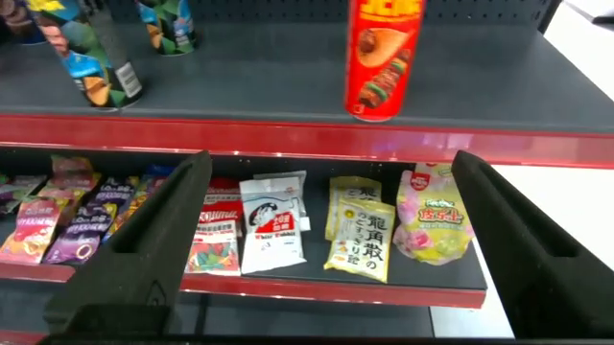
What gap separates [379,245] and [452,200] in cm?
18.3

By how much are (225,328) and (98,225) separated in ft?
1.58

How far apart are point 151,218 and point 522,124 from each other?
1.244 feet

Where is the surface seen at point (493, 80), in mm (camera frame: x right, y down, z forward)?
(242, -120, 402)

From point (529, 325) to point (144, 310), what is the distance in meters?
0.09

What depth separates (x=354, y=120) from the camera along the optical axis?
13.80 inches

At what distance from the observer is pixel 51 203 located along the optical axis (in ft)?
2.50

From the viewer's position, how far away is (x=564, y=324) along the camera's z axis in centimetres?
6.8

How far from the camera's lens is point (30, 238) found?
0.73 m

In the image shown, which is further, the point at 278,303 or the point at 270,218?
the point at 278,303

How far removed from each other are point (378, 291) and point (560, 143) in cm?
43.5

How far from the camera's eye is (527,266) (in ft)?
0.26

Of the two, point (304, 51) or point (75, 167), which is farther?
point (75, 167)

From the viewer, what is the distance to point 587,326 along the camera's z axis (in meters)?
0.06

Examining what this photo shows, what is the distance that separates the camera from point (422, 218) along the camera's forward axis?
0.61 metres

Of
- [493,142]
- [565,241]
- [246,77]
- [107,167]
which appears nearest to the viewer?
[565,241]

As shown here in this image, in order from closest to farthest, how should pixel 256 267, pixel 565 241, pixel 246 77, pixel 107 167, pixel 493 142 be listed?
pixel 565 241 → pixel 493 142 → pixel 246 77 → pixel 256 267 → pixel 107 167

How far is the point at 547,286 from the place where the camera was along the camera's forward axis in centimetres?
7.3

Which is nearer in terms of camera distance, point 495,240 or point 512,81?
point 495,240

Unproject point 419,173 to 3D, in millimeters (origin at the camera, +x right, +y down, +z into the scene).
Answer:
(217, 0, 596)

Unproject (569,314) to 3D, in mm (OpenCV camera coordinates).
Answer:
(56, 30, 66)

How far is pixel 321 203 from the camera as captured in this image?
78.0cm

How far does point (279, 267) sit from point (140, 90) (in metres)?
0.44
